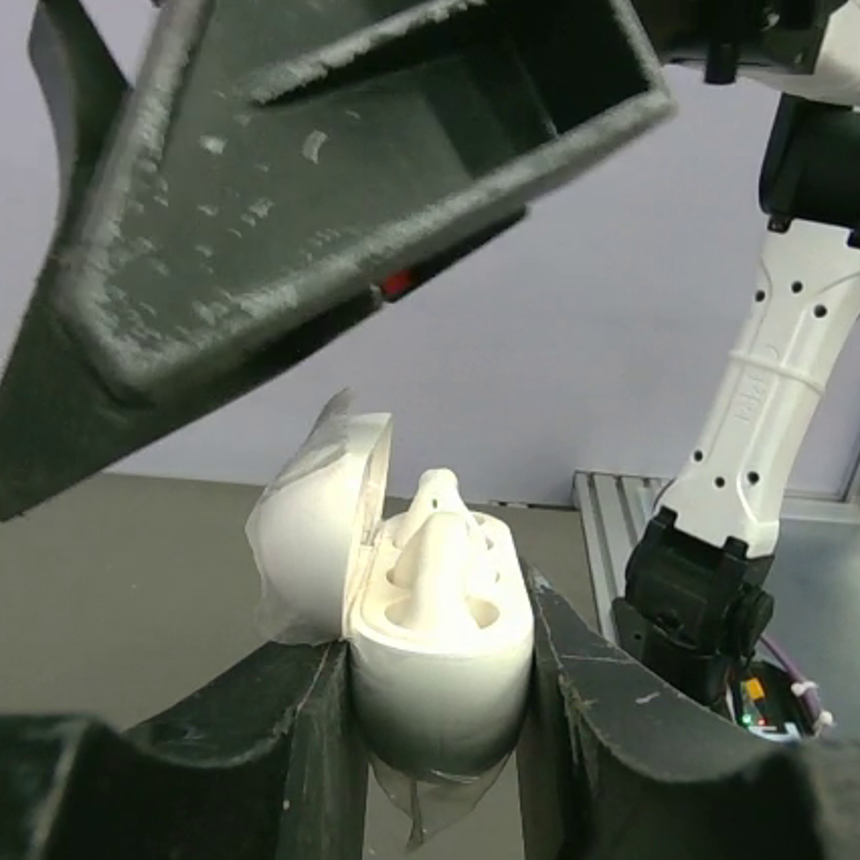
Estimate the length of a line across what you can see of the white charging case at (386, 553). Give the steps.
Physical size ≈ 4.7 cm
Opposite edges: (321, 447), (509, 750)
Size in pixels = √((509 - 321)² + (750 - 447)²) = 357 px
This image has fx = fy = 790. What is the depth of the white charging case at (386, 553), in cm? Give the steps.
Distance from the camera = focal length × physical size / size in pixels = 790 × 4.7 / 357 = 10.4 cm
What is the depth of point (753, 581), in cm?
48.4
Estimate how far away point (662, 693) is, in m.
0.09
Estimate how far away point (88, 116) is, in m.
0.18
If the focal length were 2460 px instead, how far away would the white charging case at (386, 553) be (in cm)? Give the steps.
Distance from the camera = focal length × physical size / size in pixels = 2460 × 4.7 / 357 = 32.4 cm
